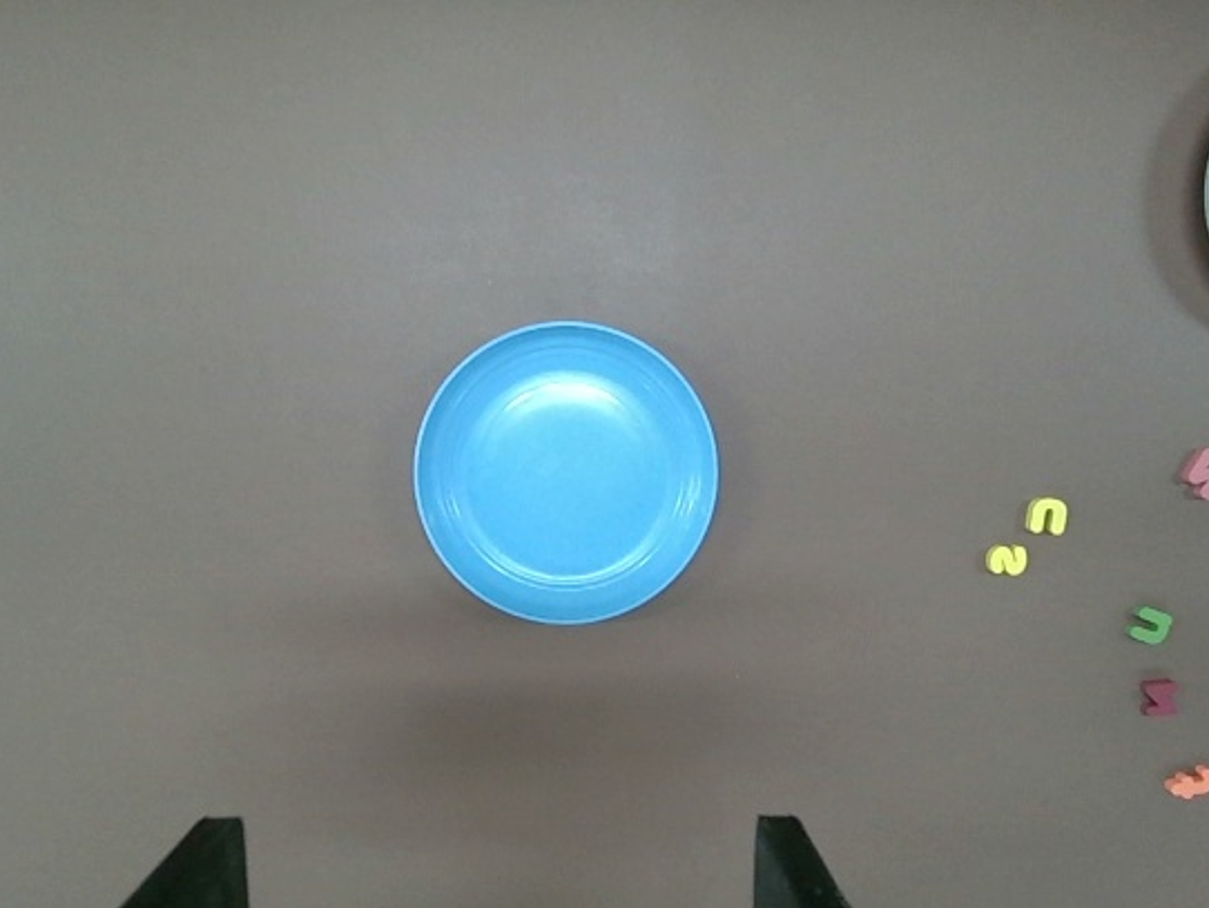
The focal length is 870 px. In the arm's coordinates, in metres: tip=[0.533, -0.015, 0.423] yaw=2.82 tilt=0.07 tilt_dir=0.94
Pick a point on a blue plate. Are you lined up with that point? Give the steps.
Blue plate: pixel (563, 467)
Going straight down, the gripper lands at: (557, 502)
Error right in the image ~ 0.005 m
Error up in the image ~ 0.024 m
Image right, in the arm's axes = (cos(yaw), sin(yaw)) = (cos(2.82), sin(2.82)) = (-0.949, 0.316)
Image up, in the arm's axes = (-sin(yaw), cos(yaw)) = (-0.316, -0.949)
Move = error right * image right + error up * image up = 0.005 * (-0.949, 0.316) + 0.024 * (-0.316, -0.949) = (-0.012, -0.021) m
Target = tip + move = (0.533, -0.015) + (-0.012, -0.021) = (0.521, -0.036) m
Distance to move = sqrt((-0.012)**2 + (-0.021)**2) = 0.024 m
Lined up (within 0.02 m)? 0.024 >= 0.02, so no
